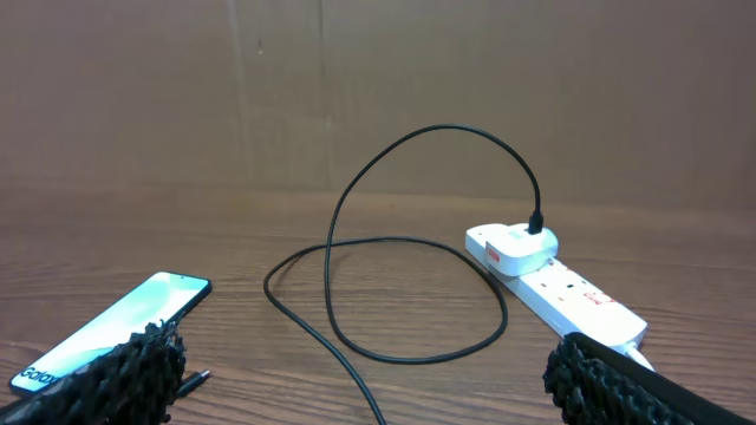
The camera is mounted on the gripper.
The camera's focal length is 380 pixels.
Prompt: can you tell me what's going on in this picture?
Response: a phone lies on a brown wood-look surface to the left, and a white power strip with a plug in it sits to the right. a black cable runs from the plug and loops around in the middle. two dark, textured gripper fingers poke in from the bottom corners.

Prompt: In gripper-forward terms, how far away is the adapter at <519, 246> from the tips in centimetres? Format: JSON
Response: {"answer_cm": 26.1}

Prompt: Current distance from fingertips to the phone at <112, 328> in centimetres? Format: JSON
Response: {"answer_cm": 35.9}

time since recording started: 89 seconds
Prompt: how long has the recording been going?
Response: it's been going for 89 seconds.

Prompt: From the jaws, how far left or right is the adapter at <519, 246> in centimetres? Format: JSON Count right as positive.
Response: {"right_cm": 14.2}

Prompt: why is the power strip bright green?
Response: it isn't green, the power strip is white.

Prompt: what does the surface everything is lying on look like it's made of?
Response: it looks like wood, or something with a wood-grain finish.

